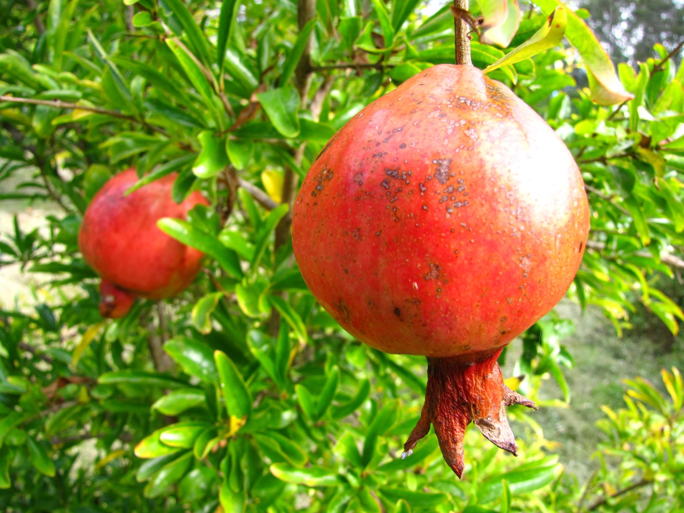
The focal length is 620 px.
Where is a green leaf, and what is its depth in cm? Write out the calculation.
Position in the image: (140, 379)
Edges: (99, 375), (186, 383)
Size in the image = √((186 − 99)² + (383 − 375)²) = 87 px
Actual size ≈ 4.6 cm
Distance = focal length × actual size / size in the image = 620 × 4.6 / 87 = 32.8 cm
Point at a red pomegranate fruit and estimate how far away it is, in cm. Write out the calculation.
Position in the image: (442, 239)
Edges: (432, 68), (460, 475)
Size in the image = √((460 − 432)² + (475 − 68)²) = 408 px
Actual size ≈ 10.7 cm
Distance = focal length × actual size / size in the image = 620 × 10.7 / 408 = 16.3 cm
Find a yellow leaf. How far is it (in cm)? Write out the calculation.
Position in the image: (85, 342)
Edges: (71, 364), (100, 321)
Size in the image = √((100 − 71)² + (364 − 321)²) = 52 px
Actual size ≈ 3.2 cm
Distance = focal length × actual size / size in the image = 620 × 3.2 / 52 = 38.2 cm
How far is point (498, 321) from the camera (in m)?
0.162
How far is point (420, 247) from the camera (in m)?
0.157
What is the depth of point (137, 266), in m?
0.302
